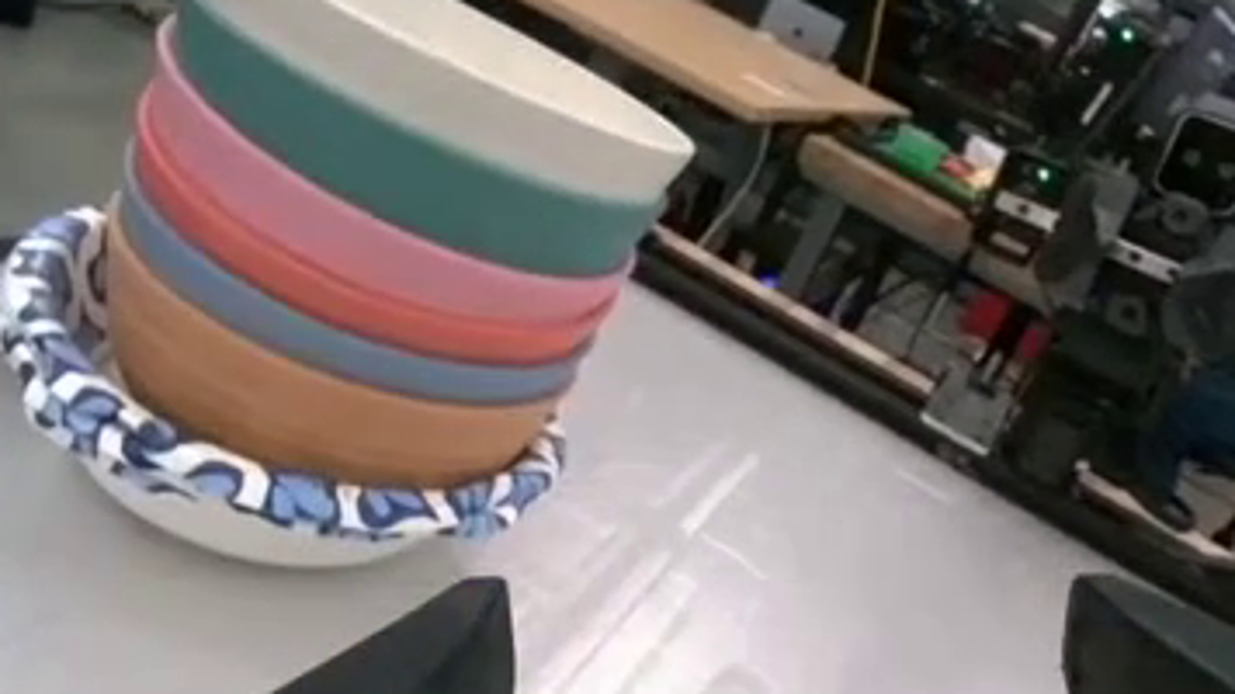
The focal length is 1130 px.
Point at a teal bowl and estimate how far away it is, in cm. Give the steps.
Position in the image: (542, 230)
Opposite edges: (177, 42), (622, 261)
Size in the image = √((622 - 177)² + (261 - 42)²) = 496 px
True size ≈ 13.4 cm
Depth = focal length · true size / size in the image = 1130 · 13.4 / 496 = 30.5 cm
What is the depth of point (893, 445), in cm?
77.6
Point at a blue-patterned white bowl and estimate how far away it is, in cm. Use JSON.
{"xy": [265, 515], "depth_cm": 31.7}
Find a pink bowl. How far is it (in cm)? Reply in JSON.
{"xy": [324, 230], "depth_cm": 29.6}
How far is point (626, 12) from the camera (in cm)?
236.6
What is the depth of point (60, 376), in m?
0.31
